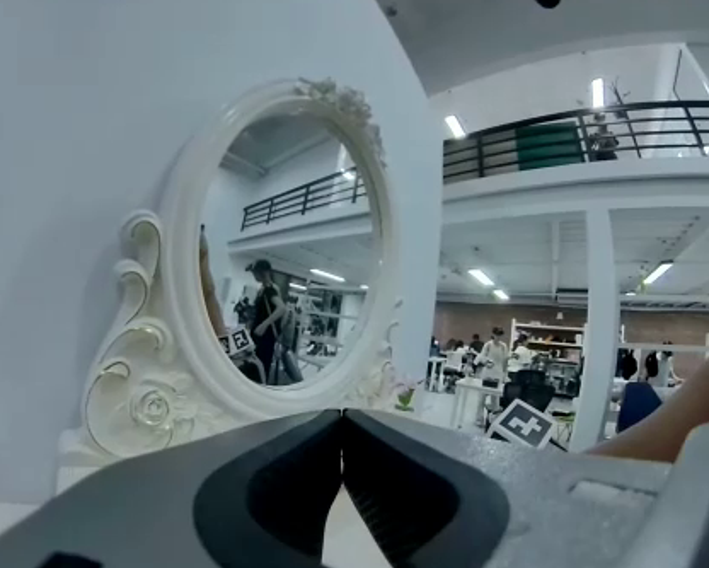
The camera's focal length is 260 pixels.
**If I'm looking through this camera, how far away is the spot at pixel x=472, y=142?
A) 1.44 m B) 2.92 m C) 5.92 m**
B) 2.92 m

**Tell me the distance between the camera and the spot at pixel x=457, y=215.
A) 2.83 m B) 5.27 m**
A) 2.83 m

**Is it the spot at pixel x=237, y=377 or the spot at pixel x=512, y=132 that's farther from the camera?
A) the spot at pixel x=512, y=132 B) the spot at pixel x=237, y=377**
A) the spot at pixel x=512, y=132

**Tell me the distance from the viewpoint to the spot at pixel x=547, y=72.
A) 1.28 m B) 2.56 m C) 0.64 m D) 5.10 m**
B) 2.56 m

**Work out how far the spot at pixel x=213, y=72 is from the camera's viewpoint.
A) 0.12 m B) 0.08 m C) 0.19 m D) 0.31 m**
D) 0.31 m

**How much is the distance from the spot at pixel x=547, y=72 to the spot at pixel x=472, y=142?
A) 0.89 m B) 0.23 m C) 1.77 m D) 0.45 m**
C) 1.77 m

